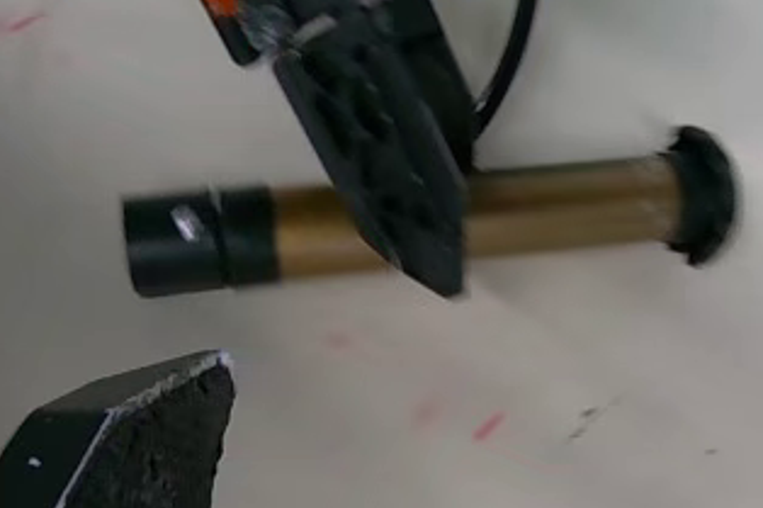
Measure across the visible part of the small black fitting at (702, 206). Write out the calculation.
Real size ≈ 4.5 cm
Endpoints: (698, 129), (706, 260)
Size in pixels = √((706 − 698)² + (260 − 129)²) = 131 px
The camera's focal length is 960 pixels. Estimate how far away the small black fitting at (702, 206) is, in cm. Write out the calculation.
Depth = focal length × real size / size in pixels = 960 × 4.5 / 131 = 33.0 cm
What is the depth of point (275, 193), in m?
0.293
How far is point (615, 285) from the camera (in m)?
0.323
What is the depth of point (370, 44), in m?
0.235
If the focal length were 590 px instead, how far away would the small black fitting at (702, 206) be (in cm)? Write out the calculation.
Depth = focal length × real size / size in pixels = 590 × 4.5 / 131 = 20.3 cm
